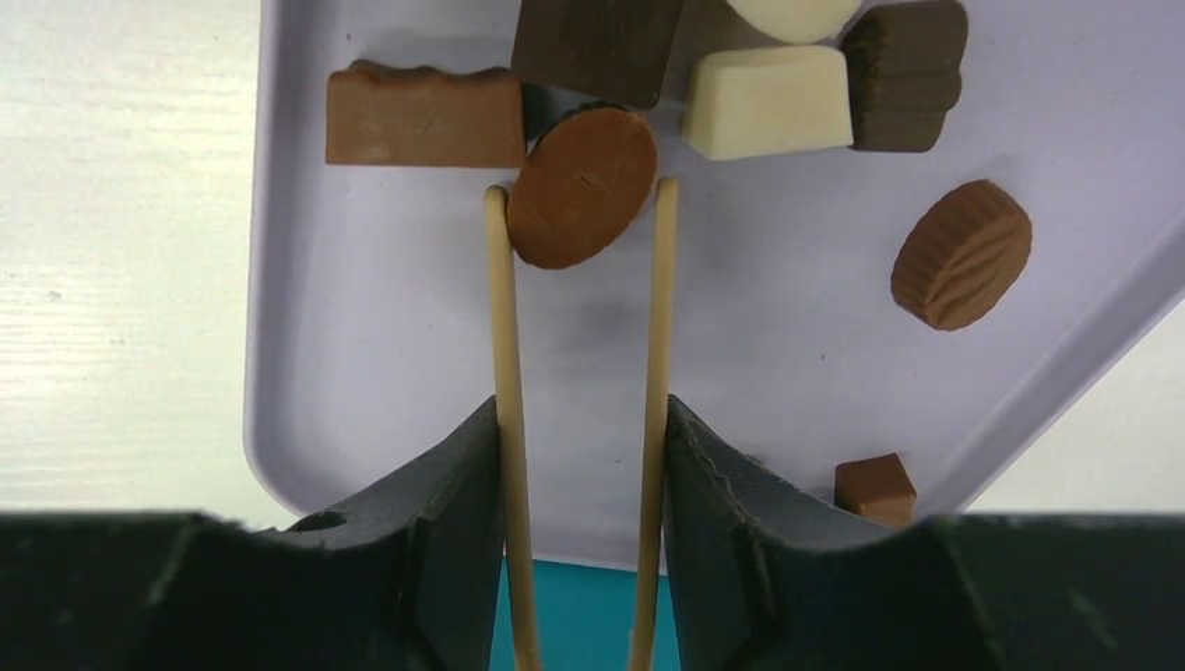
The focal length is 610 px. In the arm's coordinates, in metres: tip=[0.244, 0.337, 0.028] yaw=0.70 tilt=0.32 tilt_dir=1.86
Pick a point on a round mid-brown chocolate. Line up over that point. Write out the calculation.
Round mid-brown chocolate: pixel (583, 186)
Where the gripper would land: (575, 363)
Gap right in the picture ≈ 0.000 m
Gap up in the picture ≈ 0.056 m
Picture right, in the arm's axes = (cos(yaw), sin(yaw)) = (cos(0.70), sin(0.70)) = (0.765, 0.644)
Picture up, in the arm's axes = (-sin(yaw), cos(yaw)) = (-0.644, 0.765)
Move = gap right × picture right + gap up × picture up = 0.000 × (0.765, 0.644) + 0.056 × (-0.644, 0.765) = (-0.036, 0.043) m
Goal = tip + move = (0.244, 0.337) + (-0.036, 0.043) = (0.208, 0.380) m
Distance to move = √((-0.036)² + 0.043²) = 0.056 m
Lined up to begin with (within 0.02 m)? 0.056 ≥ 0.02, so no
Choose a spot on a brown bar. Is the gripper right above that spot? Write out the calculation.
Brown bar: pixel (425, 118)
Where the gripper would land: (575, 363)
Gap right in the picture ≈ -0.028 m
Gap up in the picture ≈ 0.071 m
Picture right, in the arm's axes = (cos(yaw), sin(yaw)) = (cos(0.70), sin(0.70)) = (0.765, 0.644)
Picture up, in the arm's axes = (-sin(yaw), cos(yaw)) = (-0.644, 0.765)
Move = gap right × picture right + gap up × picture up = -0.028 × (0.765, 0.644) + 0.071 × (-0.644, 0.765) = (-0.067, 0.036) m
Goal = tip + move = (0.244, 0.337) + (-0.067, 0.036) = (0.177, 0.373) m
Distance to move = √((-0.067)² + 0.036²) = 0.076 m
Lined up (within 0.02 m)? 0.076 ≥ 0.02, so no
